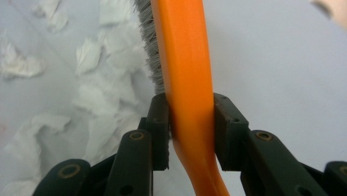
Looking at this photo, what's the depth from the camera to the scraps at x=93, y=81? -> ~19.0 centimeters
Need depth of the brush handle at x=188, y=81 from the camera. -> ~8.3 centimeters
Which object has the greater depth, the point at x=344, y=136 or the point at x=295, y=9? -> The point at x=295, y=9
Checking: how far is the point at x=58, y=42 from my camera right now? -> ~20.2 centimeters
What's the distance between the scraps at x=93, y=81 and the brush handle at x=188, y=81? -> ~14.2 centimeters
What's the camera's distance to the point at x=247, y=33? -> ~22.8 centimeters
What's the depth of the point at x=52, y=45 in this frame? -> ~20.1 centimeters
